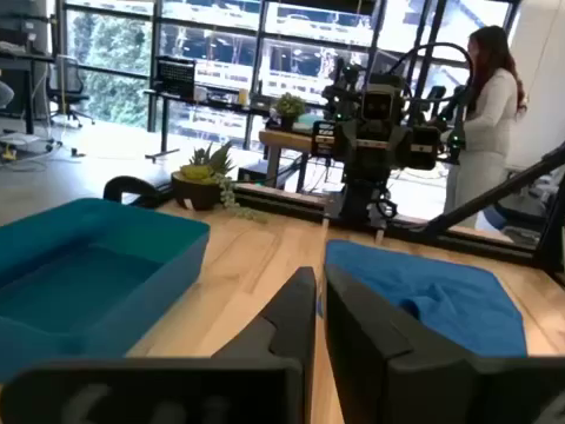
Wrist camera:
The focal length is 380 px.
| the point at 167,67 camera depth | 3.17 meters |
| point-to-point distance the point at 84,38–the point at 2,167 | 1.51 meters |
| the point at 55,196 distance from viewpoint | 2.84 meters |
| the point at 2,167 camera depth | 3.25 meters |
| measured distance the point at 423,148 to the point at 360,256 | 0.20 meters |
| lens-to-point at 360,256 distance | 0.63 meters |
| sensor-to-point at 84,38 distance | 3.77 meters |
